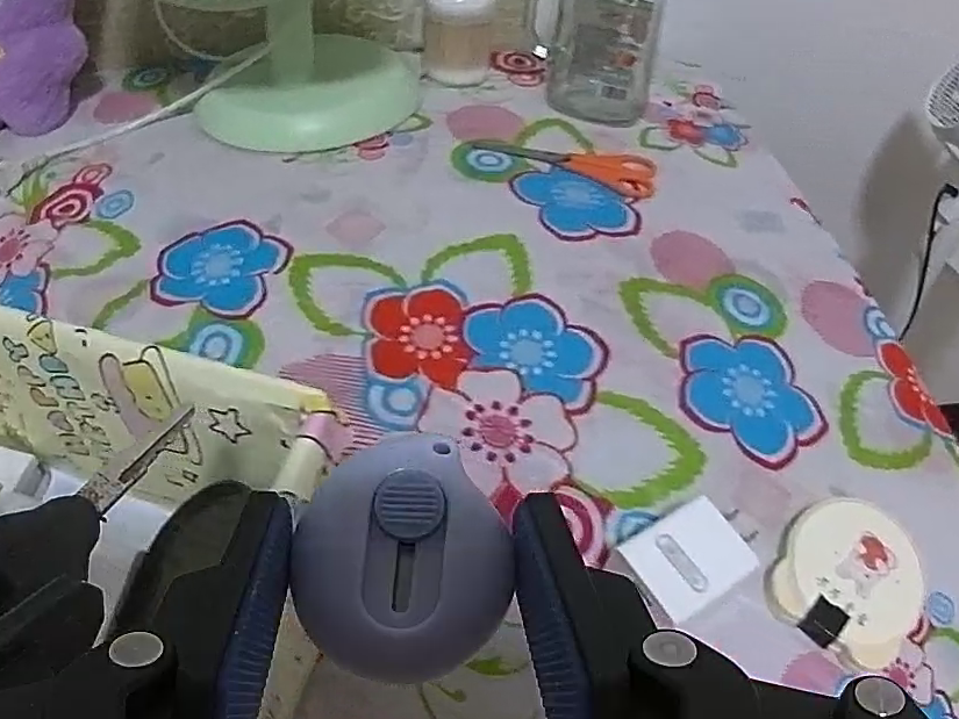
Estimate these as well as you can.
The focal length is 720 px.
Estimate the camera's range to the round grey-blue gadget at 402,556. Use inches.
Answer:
Looks like 4.5 in.
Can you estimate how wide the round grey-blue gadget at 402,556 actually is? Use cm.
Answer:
About 3.8 cm, judging by the image.
